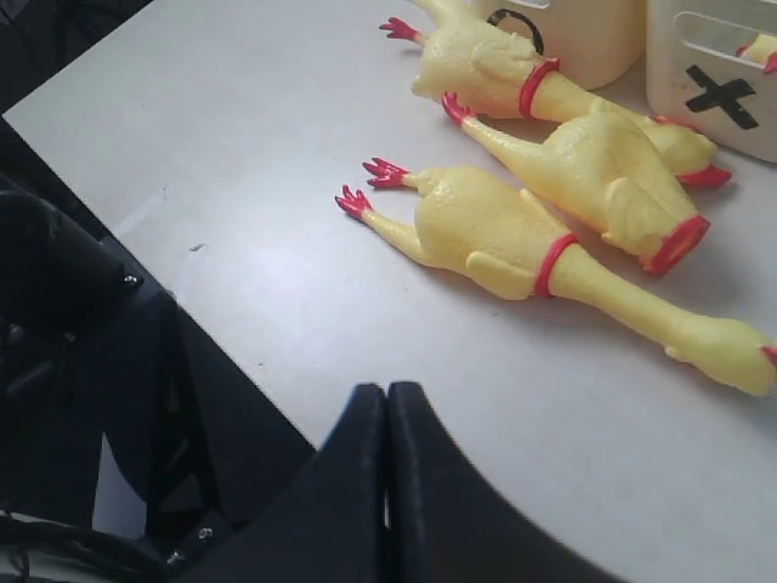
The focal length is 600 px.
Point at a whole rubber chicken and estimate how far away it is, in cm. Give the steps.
Position in the image: (597, 169)
Endpoints: (547, 199), (616, 110)
Apparent size = √((616 - 547)² + (199 - 110)²) = 113 px
Actual size ≈ 7.9 cm
Distance = focal length · actual size / apparent size = 600 · 7.9 / 113 = 41.9 cm
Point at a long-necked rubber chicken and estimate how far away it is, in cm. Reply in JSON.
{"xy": [487, 231], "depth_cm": 41.7}
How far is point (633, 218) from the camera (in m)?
0.391
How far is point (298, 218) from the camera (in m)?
0.563
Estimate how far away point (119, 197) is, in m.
0.659
